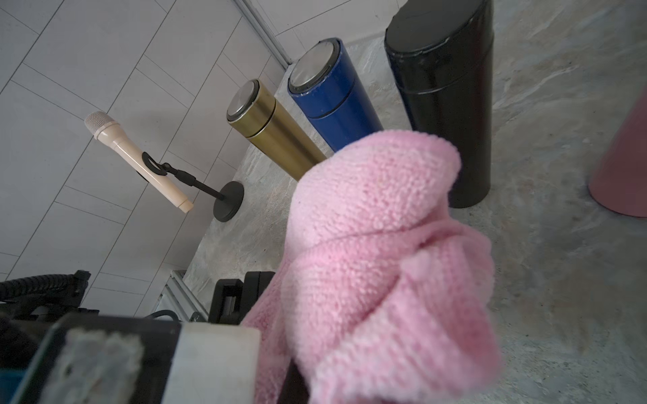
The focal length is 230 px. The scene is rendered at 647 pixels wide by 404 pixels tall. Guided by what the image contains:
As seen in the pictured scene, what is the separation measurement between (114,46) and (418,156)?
0.735 m

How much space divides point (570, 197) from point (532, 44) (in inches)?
9.34

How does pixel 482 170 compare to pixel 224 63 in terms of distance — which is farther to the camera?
pixel 224 63

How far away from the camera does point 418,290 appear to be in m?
0.056

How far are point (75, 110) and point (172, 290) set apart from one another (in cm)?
46.6

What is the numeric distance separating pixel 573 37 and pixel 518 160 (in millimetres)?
182

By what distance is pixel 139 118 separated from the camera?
0.567 metres

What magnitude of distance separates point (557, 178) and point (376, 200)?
0.333 metres

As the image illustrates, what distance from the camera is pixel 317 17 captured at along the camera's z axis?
57.1 centimetres

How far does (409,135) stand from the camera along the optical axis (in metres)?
0.065

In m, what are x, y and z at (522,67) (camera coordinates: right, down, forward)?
(0.305, -0.201, 0.331)

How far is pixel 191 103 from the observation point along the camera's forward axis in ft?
2.086

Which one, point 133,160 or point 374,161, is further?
point 133,160

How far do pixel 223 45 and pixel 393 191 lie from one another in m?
0.797

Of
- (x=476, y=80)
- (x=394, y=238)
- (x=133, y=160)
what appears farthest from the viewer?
(x=133, y=160)

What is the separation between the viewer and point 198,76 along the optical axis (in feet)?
2.079

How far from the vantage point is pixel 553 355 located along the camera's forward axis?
0.705 feet

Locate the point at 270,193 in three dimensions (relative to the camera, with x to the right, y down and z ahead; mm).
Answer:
(-110, -50, 571)

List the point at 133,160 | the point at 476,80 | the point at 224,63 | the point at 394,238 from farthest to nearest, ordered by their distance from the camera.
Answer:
the point at 224,63 > the point at 133,160 > the point at 476,80 > the point at 394,238

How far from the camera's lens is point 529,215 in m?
0.263

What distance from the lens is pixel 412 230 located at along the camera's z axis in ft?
0.205

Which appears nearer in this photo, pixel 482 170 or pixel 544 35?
pixel 482 170

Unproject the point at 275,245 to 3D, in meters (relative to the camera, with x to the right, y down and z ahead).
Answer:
(-0.082, 0.063, 0.488)
